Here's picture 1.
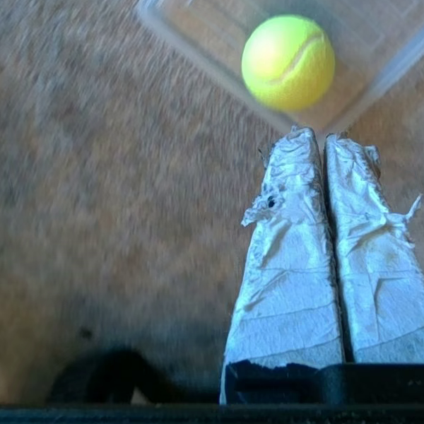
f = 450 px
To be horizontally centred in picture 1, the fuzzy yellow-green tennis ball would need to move left.
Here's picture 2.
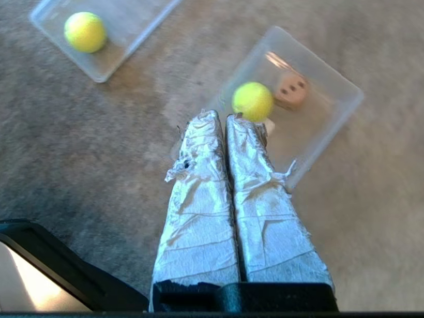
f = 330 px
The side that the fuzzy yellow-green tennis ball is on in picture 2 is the left.
